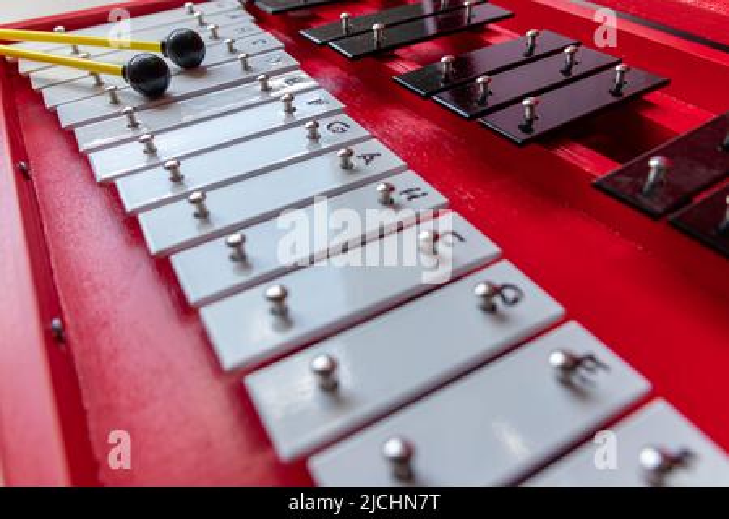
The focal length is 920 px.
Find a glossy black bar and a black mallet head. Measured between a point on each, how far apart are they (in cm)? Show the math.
Glossy black bar: pixel (524, 83), depth ≈ 35.0 cm
Black mallet head: pixel (148, 75), depth ≈ 37.5 cm
Difference across the image ≈ 14.9 cm
Depth difference = 37.5 - 35.0 = 2.5 cm
Total distance = √(difference across the image² + depth difference²) = √(14.9² + 2.5²) = 15.1 cm
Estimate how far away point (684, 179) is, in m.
0.28
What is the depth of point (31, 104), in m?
0.41
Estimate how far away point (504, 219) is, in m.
0.31
